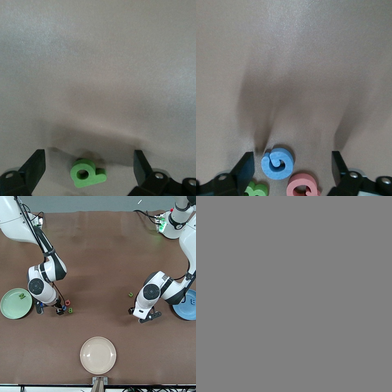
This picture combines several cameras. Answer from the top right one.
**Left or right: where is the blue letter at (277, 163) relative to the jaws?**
The answer is left.

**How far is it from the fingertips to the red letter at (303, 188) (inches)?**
approx 1.6in

